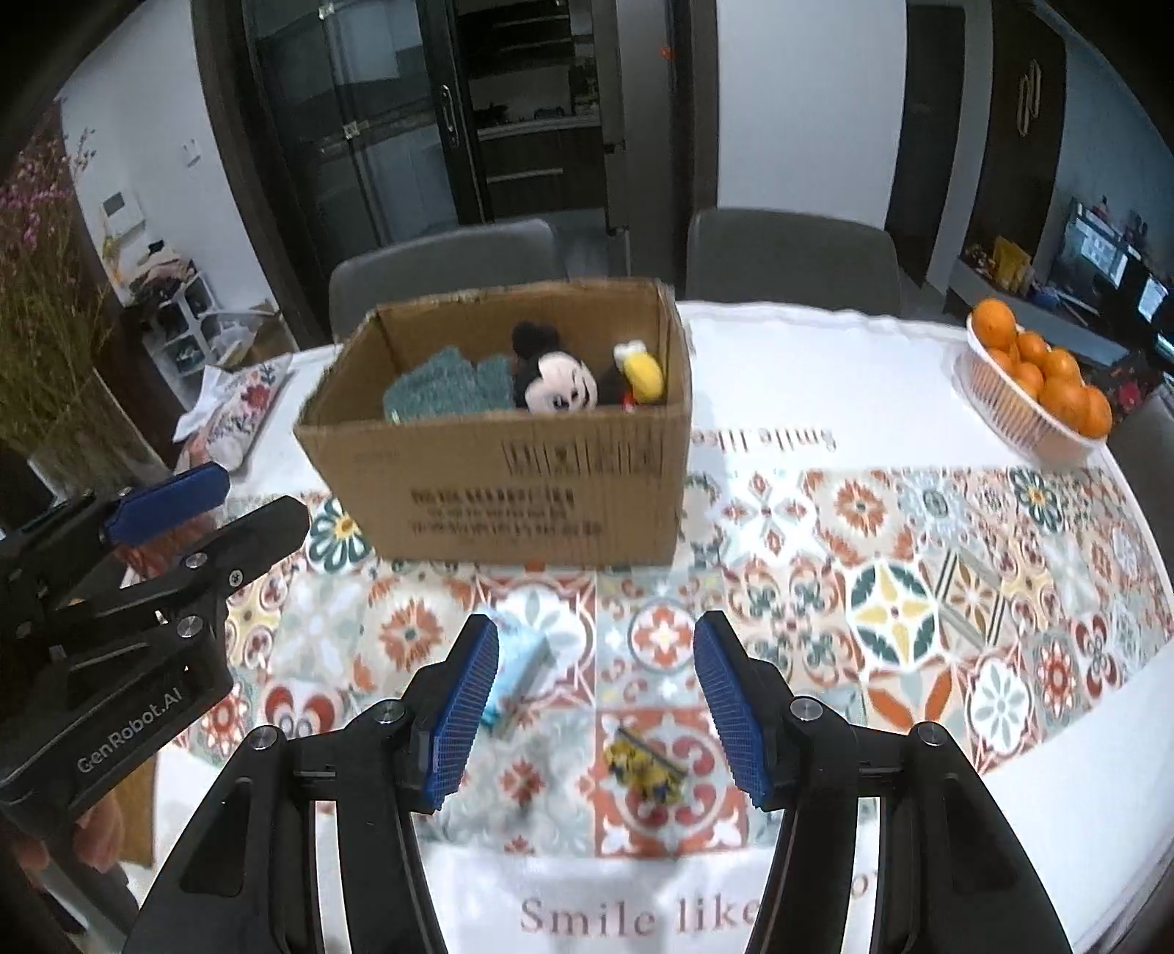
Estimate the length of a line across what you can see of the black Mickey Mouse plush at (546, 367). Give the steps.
Actual size: about 5.0 cm
Edges: (517, 368), (585, 366)
Apparent size = sqrt((585 - 517)^2 + (368 - 366)^2) = 68 px
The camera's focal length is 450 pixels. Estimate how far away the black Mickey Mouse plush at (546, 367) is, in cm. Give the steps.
Depth = focal length * actual size / apparent size = 450 * 5.0 / 68 = 33.1 cm
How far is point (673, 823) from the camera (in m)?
0.222
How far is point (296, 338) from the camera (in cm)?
142.7
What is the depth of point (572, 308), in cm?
31.0
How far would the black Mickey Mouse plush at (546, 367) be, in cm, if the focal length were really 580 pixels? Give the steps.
Depth = focal length * actual size / apparent size = 580 * 5.0 / 68 = 42.6 cm
